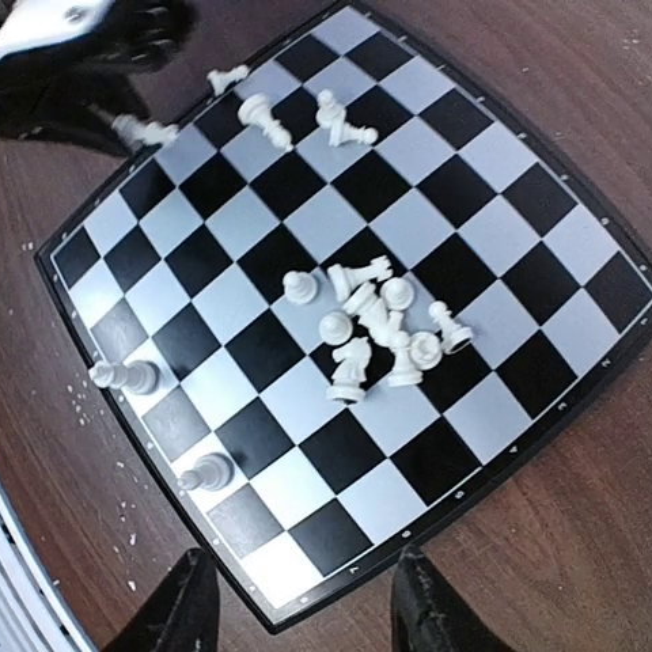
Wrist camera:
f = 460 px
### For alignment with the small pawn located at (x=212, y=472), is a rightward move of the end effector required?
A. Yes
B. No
B

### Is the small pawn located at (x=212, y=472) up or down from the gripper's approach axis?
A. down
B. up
A

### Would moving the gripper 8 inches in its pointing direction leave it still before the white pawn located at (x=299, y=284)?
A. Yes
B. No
B

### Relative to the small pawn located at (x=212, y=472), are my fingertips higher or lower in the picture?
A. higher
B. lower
B

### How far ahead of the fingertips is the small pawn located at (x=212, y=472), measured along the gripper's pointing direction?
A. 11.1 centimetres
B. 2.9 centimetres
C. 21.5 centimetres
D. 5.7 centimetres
A

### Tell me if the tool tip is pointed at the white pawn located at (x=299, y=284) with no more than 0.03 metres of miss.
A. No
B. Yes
B

